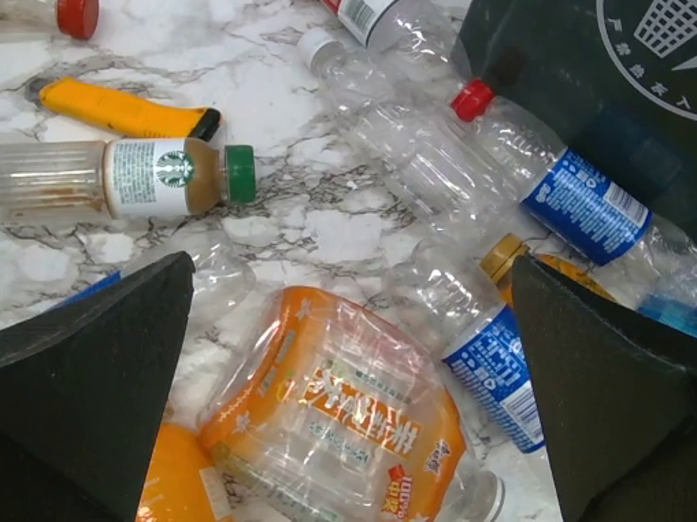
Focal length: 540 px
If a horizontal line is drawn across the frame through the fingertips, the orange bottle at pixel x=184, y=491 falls below it.
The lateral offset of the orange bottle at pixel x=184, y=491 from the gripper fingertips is 0.09 metres left.
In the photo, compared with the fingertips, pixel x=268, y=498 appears lower.
